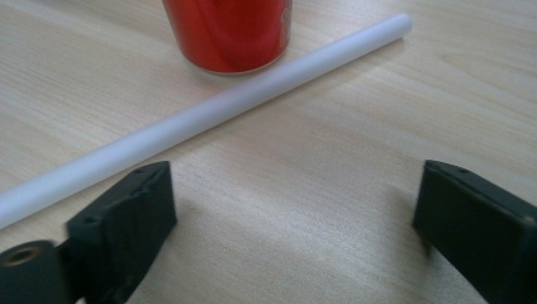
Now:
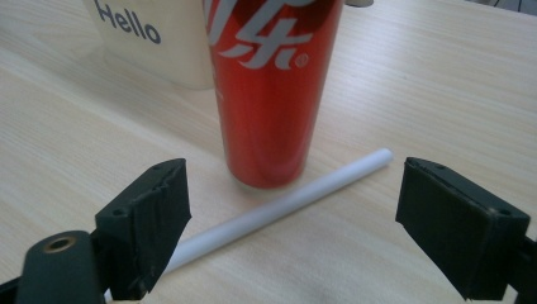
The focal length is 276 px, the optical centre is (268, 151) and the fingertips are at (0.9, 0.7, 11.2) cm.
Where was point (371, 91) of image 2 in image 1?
out of view
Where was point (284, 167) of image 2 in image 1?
[255, 45]
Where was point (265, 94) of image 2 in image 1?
out of view
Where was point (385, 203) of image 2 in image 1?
[402, 84]
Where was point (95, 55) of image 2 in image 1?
out of view
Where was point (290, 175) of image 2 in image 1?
[266, 54]
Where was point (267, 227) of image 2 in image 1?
[236, 121]
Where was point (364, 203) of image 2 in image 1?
[372, 86]
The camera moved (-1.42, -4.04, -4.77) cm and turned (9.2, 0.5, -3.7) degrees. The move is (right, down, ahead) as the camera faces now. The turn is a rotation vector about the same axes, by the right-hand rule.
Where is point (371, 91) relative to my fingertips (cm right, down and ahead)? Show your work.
Same point in image 1: out of view, so can't triangulate
Depth ≈ 24.9 cm
Right of the camera = (x - centre x) * depth / focal length = (371 - 268) * 24.9 / 276 = 9.3 cm
Down from the camera = (y - centre y) * depth / focal length = (91 - 151) * 24.9 / 276 = -5.4 cm
Offset = (right, down, depth) - fingertips = (9.3, -5.4, 24.9) - (0.9, 0.7, 11.2) = (8.4, -6.1, 13.7) cm
Would the fingertips close on that exact spot? no
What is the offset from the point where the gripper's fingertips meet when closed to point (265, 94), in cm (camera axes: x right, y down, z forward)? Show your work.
Same point in image 1: out of view, so can't triangulate
Depth ≈ 11.7 cm
Right of the camera = (x - centre x) * depth / focal length = (265 - 268) * 11.7 / 276 = -0.1 cm
Down from the camera = (y - centre y) * depth / focal length = (94 - 151) * 11.7 / 276 = -2.4 cm
Offset = (right, down, depth) - fingertips = (-0.1, -2.4, 11.7) - (0.9, 0.7, 11.2) = (-1.0, -3.1, 0.5) cm
Would the fingertips close on that exact spot? no
